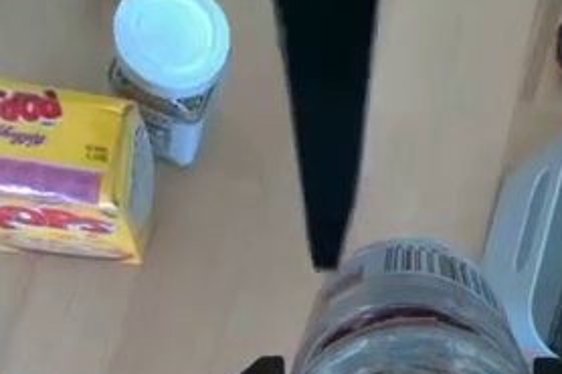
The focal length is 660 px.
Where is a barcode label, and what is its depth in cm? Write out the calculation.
Location: (419, 261)
Endpoints: (384, 251), (489, 287)
Size in pixels = sqrt((489 - 384)^2 + (287 - 251)^2) = 111 px
Physical size ≈ 2.1 cm
Depth = focal length * physical size / size in pixels = 660 * 2.1 / 111 = 12.5 cm
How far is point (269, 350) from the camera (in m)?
0.359
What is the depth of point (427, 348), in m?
0.093
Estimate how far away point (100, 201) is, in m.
0.225
